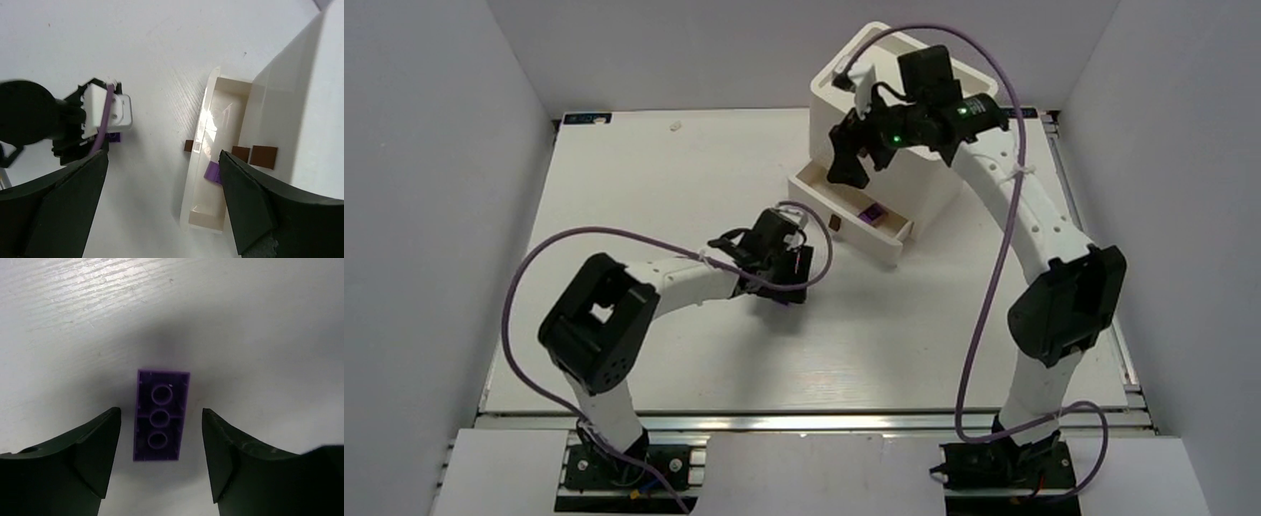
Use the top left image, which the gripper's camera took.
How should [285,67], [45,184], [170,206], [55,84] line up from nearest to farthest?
[45,184] < [285,67] < [170,206] < [55,84]

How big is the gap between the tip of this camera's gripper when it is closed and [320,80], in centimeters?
12.7

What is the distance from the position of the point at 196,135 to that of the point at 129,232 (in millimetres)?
227

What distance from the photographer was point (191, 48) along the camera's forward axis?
0.414 metres

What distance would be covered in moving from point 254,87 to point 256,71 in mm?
122

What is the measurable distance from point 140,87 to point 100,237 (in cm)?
29.6

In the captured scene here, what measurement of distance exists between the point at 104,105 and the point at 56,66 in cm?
27.9

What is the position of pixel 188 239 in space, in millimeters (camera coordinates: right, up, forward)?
(30, -197, 384)

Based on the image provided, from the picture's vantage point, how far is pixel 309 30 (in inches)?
6.91

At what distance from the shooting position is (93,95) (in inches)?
9.12

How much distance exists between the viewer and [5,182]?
41.4 centimetres

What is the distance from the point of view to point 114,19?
0.430 metres

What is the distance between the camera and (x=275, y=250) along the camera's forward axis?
0.074 meters

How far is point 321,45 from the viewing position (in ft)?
0.509

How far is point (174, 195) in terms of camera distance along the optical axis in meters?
0.393

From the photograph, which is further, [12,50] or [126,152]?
[12,50]

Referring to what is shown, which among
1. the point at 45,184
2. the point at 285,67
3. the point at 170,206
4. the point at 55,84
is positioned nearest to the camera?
the point at 45,184

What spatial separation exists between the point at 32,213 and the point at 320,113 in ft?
0.585

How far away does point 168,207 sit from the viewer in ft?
1.284

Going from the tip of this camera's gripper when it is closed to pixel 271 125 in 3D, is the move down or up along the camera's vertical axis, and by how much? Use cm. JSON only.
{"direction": "up", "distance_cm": 2.4}

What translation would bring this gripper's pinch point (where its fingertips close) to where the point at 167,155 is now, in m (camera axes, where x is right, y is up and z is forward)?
(-0.003, -0.029, 0.250)

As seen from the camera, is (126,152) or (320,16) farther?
(126,152)

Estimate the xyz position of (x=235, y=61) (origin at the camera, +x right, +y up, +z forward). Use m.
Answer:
(0.123, 0.137, 0.407)

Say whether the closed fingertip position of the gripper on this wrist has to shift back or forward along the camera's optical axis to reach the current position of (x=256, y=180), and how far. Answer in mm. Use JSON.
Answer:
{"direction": "back", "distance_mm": 57}

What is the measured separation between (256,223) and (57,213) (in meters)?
0.082

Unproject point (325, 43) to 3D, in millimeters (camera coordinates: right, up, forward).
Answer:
(115, 67, 155)

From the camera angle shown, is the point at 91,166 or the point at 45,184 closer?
the point at 45,184
